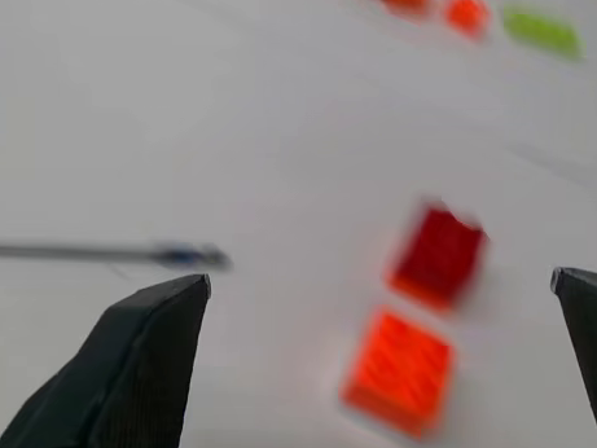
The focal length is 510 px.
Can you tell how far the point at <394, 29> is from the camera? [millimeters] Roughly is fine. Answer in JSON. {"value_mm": 369}
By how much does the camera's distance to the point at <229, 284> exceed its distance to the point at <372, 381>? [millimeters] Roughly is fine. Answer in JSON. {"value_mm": 37}
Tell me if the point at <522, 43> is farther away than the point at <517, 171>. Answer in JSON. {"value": true}
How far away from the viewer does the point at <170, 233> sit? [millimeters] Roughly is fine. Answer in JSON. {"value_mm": 221}
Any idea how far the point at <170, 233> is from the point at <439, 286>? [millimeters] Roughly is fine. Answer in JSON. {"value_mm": 118}
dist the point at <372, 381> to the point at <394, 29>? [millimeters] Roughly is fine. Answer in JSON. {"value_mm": 278}
